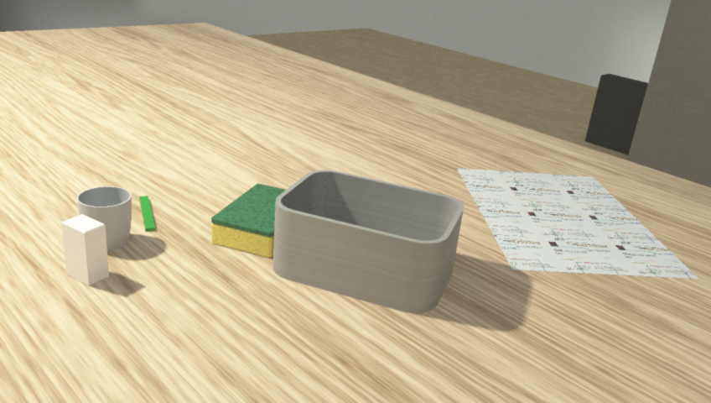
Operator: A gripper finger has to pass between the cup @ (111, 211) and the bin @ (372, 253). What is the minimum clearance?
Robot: 14.8 cm
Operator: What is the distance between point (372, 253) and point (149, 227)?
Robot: 26.1 cm
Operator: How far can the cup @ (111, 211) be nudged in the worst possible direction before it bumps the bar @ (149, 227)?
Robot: 2.0 cm
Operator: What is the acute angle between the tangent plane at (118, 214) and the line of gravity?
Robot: 2 deg
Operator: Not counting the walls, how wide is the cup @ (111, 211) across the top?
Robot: 4.8 cm
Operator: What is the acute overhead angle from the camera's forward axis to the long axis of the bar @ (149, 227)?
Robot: 23 deg
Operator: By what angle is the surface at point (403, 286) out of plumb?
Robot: 0 deg
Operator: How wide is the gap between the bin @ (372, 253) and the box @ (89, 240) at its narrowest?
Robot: 15.3 cm
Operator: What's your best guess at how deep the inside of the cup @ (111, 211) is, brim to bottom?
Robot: 4.6 cm
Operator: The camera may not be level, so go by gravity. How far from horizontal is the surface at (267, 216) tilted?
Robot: 0 deg
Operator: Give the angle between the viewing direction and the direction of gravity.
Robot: 66 deg
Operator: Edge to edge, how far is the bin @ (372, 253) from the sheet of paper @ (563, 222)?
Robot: 6.6 cm
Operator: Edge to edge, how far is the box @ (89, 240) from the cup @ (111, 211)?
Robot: 2.5 cm
